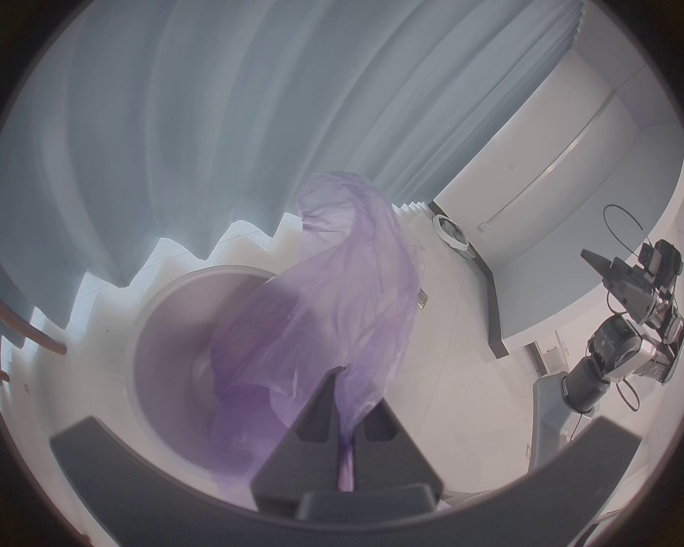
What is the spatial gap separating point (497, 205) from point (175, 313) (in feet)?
7.757

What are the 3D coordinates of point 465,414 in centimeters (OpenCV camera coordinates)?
(51.8, 59.0, 56.4)

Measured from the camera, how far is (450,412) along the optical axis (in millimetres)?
539

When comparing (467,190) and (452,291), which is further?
(467,190)

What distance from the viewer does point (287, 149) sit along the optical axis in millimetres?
378

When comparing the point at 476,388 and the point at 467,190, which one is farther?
the point at 467,190

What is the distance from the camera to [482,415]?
60.9 cm

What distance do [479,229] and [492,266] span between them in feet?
1.473

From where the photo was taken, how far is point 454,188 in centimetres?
166.7

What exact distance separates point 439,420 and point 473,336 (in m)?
0.611

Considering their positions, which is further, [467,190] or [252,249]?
[467,190]

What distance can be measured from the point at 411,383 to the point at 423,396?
7.3 centimetres

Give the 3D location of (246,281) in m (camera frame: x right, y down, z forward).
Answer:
(-0.137, 0.011, 0.248)

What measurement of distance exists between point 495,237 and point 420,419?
6.609ft

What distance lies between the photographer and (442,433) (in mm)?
471

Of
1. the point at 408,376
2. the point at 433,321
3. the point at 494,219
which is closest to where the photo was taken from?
the point at 408,376

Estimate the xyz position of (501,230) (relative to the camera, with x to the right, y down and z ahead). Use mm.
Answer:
(1705, -461, 1562)

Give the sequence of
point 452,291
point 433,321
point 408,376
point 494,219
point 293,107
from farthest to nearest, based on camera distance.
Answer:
point 494,219, point 452,291, point 433,321, point 408,376, point 293,107

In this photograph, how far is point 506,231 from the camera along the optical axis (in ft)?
5.041

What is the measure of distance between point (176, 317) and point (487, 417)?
3.967 feet

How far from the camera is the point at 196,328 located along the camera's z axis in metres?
0.222

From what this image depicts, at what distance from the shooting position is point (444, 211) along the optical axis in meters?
1.833

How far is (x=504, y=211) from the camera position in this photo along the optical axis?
57.90 inches
